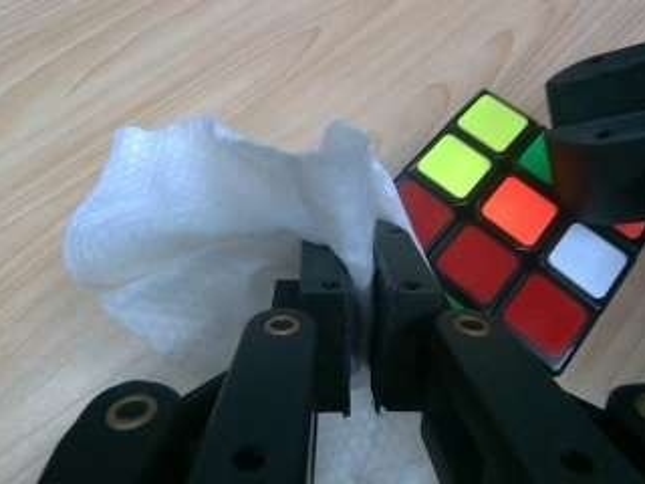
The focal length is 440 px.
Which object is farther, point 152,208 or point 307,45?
point 307,45

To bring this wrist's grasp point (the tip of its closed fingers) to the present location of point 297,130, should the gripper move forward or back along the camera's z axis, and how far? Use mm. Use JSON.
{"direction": "forward", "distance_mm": 69}

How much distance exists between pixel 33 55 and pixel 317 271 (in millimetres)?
198

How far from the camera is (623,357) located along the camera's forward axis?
150mm

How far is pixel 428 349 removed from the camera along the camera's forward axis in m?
0.072

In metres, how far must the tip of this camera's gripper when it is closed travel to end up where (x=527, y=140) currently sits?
0.058

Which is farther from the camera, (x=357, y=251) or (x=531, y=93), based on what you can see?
(x=531, y=93)

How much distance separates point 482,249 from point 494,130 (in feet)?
0.112

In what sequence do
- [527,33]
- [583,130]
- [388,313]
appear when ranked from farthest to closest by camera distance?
1. [527,33]
2. [583,130]
3. [388,313]

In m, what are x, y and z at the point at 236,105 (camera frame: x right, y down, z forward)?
(-0.037, -0.058, 0.187)

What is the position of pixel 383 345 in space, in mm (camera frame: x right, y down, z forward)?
(11, 18, 76)

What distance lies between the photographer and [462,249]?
103mm

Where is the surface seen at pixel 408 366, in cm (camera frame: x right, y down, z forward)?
(1.5, 2.1, 7.5)

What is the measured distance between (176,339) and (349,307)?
2.68 inches

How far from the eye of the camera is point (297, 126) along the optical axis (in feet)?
0.603

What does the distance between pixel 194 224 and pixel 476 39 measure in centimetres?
17.3

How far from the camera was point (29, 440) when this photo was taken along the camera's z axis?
0.433ft

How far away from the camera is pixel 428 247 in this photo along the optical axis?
102 millimetres

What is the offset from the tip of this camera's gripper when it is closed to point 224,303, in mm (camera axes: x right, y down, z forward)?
(-32, 8, 0)

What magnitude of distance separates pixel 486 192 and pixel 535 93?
11.5 cm

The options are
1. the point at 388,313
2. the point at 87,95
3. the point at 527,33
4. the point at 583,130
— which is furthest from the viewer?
the point at 527,33

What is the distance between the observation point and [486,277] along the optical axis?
3.95 inches

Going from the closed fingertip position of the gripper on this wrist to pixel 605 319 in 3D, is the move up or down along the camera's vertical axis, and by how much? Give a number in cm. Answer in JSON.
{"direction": "down", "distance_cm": 2.0}

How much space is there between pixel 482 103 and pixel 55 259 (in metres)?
0.152

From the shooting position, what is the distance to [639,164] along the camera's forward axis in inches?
3.45

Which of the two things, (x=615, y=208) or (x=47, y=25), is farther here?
(x=47, y=25)

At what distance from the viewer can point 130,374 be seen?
141 mm
